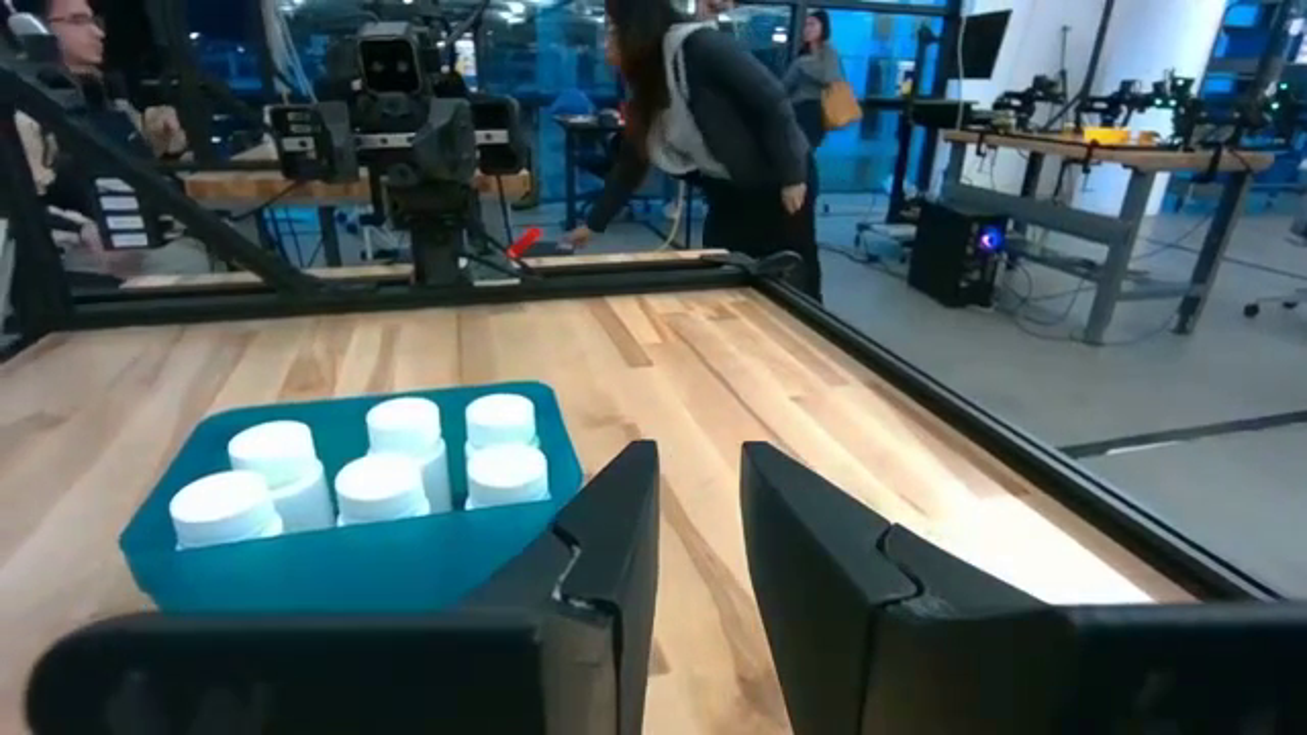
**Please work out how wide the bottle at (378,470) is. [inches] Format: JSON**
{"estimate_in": 1.3}

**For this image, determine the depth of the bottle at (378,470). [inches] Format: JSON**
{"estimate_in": 11.4}

